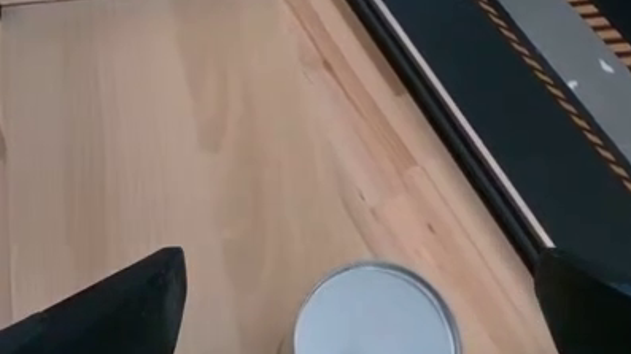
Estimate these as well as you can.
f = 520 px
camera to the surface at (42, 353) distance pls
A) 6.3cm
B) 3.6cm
A
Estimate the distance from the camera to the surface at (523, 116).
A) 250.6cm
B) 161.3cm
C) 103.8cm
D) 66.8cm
B
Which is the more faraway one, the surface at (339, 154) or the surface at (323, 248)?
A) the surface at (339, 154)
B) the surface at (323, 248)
A
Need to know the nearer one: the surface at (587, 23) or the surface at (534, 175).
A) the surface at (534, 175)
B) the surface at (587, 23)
A
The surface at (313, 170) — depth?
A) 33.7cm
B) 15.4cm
A
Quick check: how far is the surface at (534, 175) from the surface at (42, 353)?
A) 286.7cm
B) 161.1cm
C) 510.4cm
B
